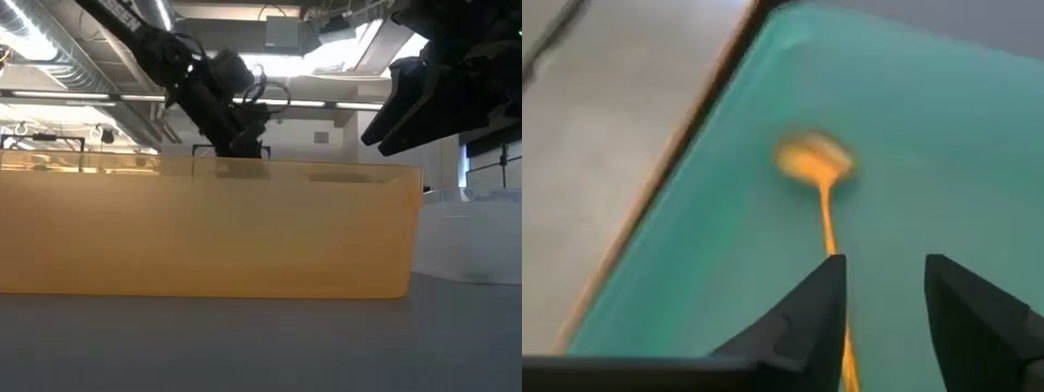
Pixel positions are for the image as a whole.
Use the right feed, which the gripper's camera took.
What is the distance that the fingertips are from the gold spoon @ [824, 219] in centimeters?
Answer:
11.9
